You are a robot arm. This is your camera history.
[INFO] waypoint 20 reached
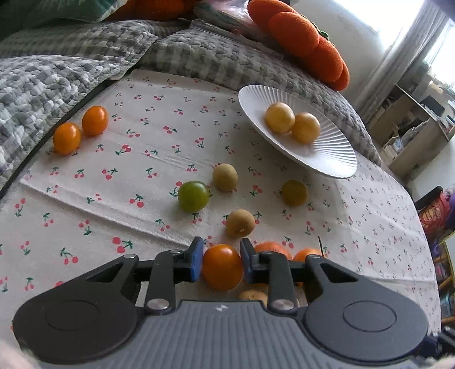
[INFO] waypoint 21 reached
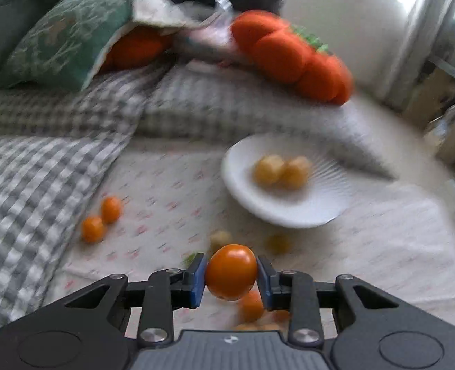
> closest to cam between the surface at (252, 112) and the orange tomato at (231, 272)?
orange tomato at (231, 272)
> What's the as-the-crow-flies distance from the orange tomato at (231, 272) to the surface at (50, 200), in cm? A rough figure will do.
30
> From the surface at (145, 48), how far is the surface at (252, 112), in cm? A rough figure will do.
33
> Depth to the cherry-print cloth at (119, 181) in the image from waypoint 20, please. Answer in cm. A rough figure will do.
18
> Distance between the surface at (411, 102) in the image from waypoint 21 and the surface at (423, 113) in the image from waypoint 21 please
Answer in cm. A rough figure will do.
18
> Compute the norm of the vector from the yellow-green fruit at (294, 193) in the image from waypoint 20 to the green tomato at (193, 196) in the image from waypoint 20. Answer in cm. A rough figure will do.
12
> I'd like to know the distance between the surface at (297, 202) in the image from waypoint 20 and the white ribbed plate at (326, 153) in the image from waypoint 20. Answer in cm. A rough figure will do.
14
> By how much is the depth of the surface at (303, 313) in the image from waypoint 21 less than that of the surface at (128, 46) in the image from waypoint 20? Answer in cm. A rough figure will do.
20
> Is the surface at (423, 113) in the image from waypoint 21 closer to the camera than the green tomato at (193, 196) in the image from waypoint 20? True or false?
false
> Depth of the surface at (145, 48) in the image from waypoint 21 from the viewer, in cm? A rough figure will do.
56
